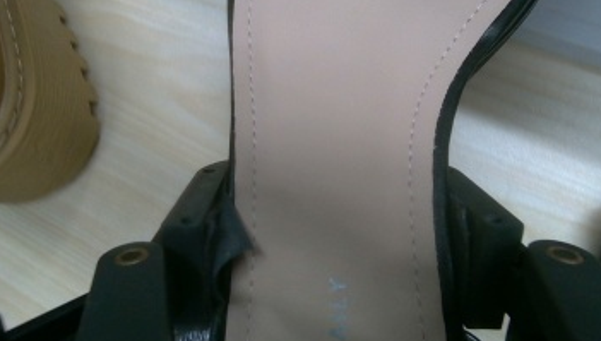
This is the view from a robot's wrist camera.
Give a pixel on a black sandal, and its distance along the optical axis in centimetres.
column 339, row 84, 9cm
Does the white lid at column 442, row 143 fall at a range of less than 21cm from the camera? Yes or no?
not in this picture
